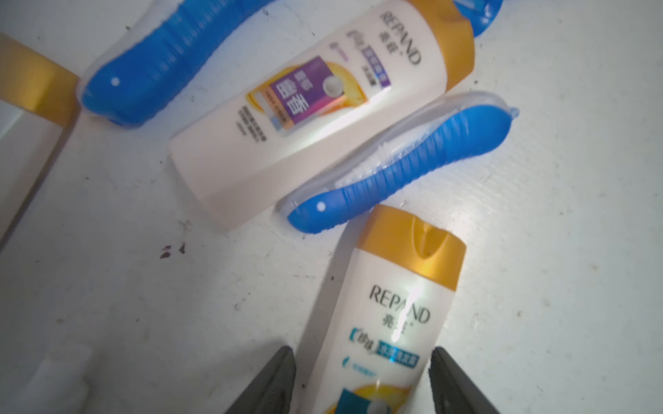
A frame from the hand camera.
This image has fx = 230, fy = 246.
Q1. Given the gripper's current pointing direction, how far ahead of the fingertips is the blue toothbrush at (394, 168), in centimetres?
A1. 3 centimetres

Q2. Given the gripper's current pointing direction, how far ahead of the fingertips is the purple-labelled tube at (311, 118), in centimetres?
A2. 2 centimetres

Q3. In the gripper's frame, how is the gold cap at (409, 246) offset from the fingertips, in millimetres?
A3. Right by 20 millimetres, up by 44 millimetres, forward by 5 millimetres

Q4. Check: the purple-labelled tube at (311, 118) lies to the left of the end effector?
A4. Yes

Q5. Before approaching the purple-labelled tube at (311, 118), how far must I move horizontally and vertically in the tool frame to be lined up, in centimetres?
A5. Left by 1 centimetre, up by 8 centimetres

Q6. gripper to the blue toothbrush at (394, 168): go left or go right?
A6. Right

